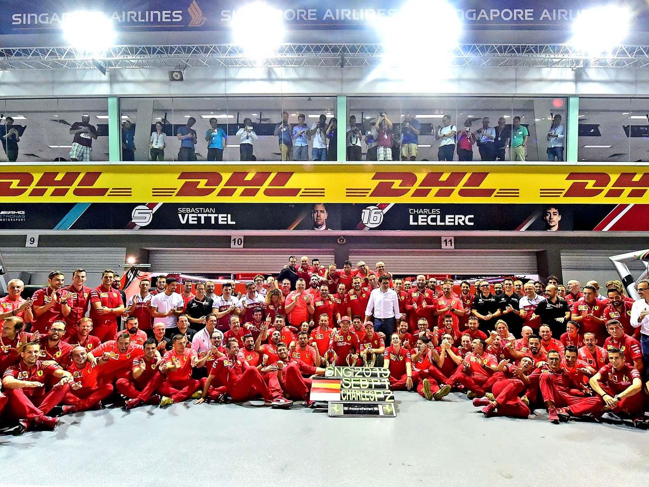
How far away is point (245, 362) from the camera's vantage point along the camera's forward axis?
7.39 meters

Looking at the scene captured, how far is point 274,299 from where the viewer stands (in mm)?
9002

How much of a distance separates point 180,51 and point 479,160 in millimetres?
8007

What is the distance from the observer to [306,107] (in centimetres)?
1333

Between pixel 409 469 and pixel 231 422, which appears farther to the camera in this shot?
pixel 231 422

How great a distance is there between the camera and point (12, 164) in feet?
42.9

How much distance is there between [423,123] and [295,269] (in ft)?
18.9

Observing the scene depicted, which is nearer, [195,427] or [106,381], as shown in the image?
[195,427]

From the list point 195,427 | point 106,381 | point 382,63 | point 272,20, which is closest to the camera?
point 195,427

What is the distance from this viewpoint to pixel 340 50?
11.9 m

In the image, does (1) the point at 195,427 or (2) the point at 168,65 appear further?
(2) the point at 168,65

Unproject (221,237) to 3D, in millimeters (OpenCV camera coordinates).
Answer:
(-2738, -147, 13261)

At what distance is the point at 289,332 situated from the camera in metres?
8.39

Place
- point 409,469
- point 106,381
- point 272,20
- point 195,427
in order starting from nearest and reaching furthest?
point 409,469 < point 195,427 < point 106,381 < point 272,20

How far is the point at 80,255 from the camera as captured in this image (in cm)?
1357

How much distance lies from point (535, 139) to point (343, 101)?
5.20 m

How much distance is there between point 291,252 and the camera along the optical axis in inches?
528

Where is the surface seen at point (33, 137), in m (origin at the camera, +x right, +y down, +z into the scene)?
(-7.90, -2.89, 13.68)

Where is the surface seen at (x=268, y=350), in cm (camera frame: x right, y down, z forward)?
(-85, 165, 764)

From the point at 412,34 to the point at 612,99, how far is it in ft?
20.8

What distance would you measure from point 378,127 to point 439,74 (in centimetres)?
205

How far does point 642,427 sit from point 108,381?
6910 mm

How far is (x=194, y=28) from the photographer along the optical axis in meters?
10.0
